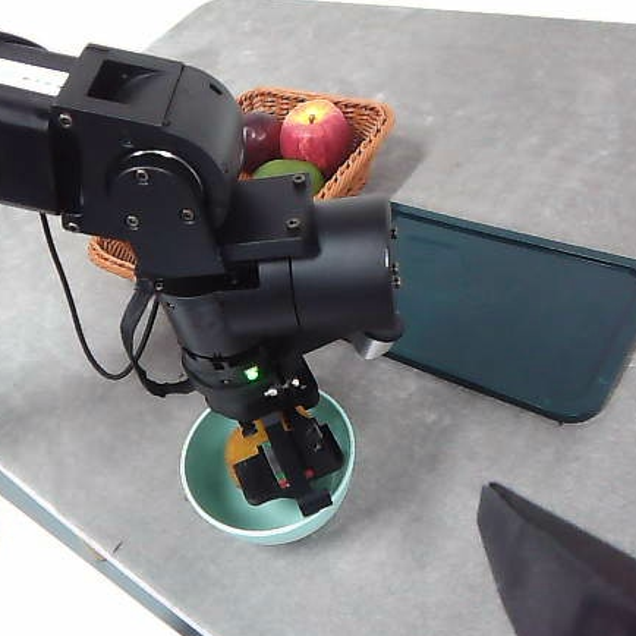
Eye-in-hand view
In the gripper's forward direction, the gap from the tips to the mint-teal bowl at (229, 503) measures 29.2 centimeters.
Measured left/right from the fingertips, the mint-teal bowl sits 0.5 centimeters to the left.
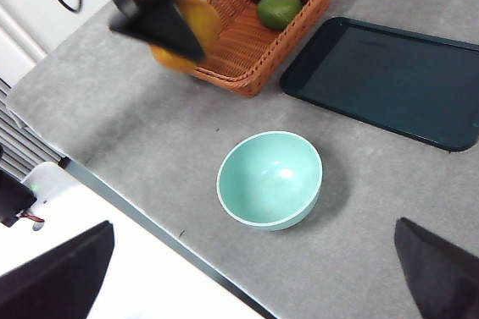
In the gripper's forward direction, the gap from the tips to the mint-teal bowl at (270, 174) measures 32.2 centimeters.
Measured left/right from the fingertips, the mint-teal bowl sits 2.0 centimeters to the right.
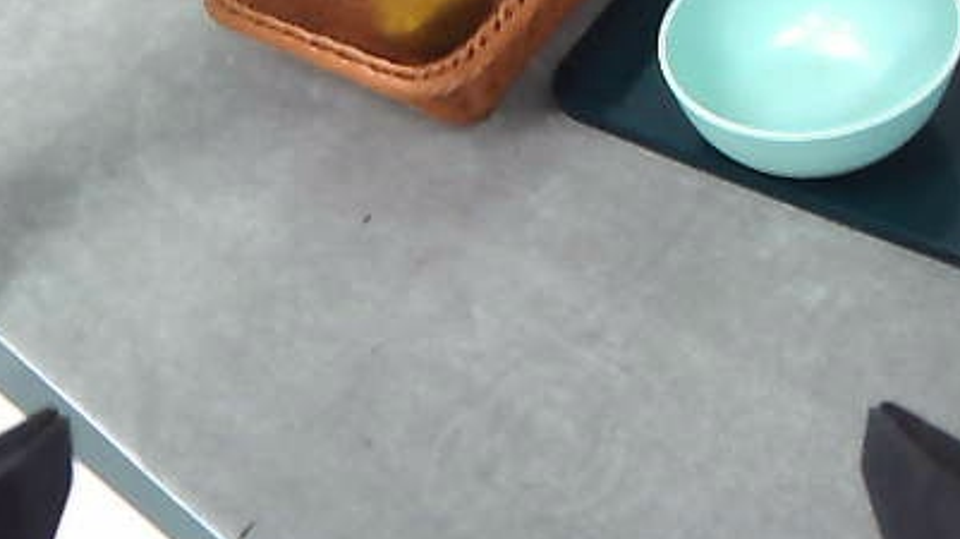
In the gripper's forward direction, the gap from the tips to the bowl at (812, 46) measures 38.5 centimeters.
Measured left/right from the fingertips, the bowl at (812, 46) sits 16.0 centimeters to the right.
